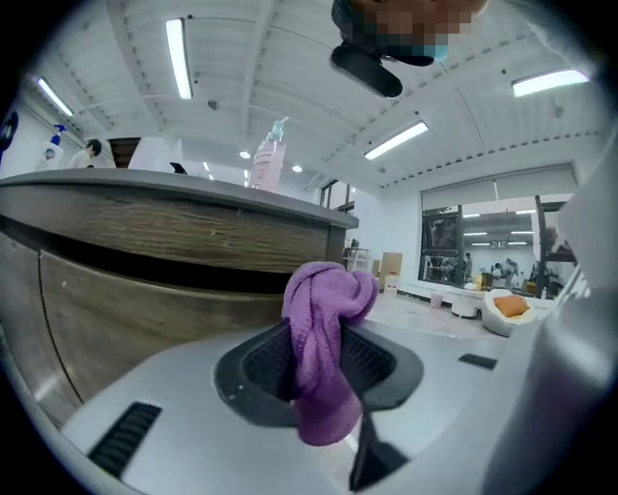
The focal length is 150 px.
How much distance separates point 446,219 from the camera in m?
2.470

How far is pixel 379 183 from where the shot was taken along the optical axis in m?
3.662

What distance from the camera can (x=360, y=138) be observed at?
217.5cm

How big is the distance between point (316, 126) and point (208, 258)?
2.881 metres

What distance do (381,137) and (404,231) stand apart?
86.85 inches

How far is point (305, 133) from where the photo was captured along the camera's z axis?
2.295 m

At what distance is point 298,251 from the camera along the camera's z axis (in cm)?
13.1

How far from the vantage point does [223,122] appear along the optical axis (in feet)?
6.318

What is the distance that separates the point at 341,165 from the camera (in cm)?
313.6

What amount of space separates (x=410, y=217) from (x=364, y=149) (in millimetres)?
1944

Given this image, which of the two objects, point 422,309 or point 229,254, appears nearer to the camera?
point 229,254

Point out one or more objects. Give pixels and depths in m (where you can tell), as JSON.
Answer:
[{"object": "cloth", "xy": [323, 348], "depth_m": 0.081}, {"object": "bottle", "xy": [268, 155], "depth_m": 0.202}, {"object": "countertop", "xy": [173, 184]}]

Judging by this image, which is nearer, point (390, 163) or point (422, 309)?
point (422, 309)

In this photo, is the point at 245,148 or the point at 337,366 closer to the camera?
the point at 337,366

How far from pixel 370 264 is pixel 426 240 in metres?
1.607

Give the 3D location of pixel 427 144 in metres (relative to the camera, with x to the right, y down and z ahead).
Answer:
(2.077, -1.833, 1.885)

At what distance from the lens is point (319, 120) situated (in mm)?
1950

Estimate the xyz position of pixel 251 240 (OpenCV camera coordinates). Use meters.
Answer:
(-0.049, -0.005, 0.113)
